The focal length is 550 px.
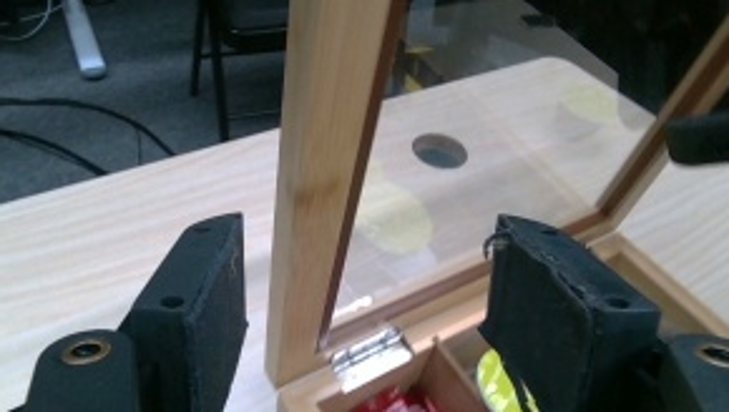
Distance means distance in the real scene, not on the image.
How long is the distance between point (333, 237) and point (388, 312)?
0.265ft

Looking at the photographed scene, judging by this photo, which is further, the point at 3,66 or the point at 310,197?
the point at 3,66

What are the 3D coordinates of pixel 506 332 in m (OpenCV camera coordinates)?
(0.026, 0.023, 0.100)

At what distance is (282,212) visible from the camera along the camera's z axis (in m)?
0.17

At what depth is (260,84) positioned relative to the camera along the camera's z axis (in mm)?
1669

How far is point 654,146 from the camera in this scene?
0.29 meters

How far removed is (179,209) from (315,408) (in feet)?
0.73

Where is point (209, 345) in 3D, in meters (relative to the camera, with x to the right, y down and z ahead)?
(-0.023, 0.021, 0.079)

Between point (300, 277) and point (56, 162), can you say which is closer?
point (300, 277)

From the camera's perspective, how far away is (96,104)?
4.838ft

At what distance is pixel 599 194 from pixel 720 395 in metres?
0.27

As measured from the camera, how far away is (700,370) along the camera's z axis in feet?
0.22

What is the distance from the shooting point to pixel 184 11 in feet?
6.34

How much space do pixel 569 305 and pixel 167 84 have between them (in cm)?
167.9

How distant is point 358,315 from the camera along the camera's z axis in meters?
0.23

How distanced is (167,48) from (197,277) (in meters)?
1.83

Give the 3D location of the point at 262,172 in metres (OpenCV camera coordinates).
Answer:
(-0.084, -0.027, 0.443)

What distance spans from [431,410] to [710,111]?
0.20 m

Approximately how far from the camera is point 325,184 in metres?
0.16

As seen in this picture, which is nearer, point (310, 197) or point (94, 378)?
point (94, 378)

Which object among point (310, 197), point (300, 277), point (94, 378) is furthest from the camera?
point (300, 277)

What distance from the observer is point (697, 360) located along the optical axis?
68mm

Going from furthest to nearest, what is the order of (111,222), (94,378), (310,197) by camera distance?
(111,222), (310,197), (94,378)
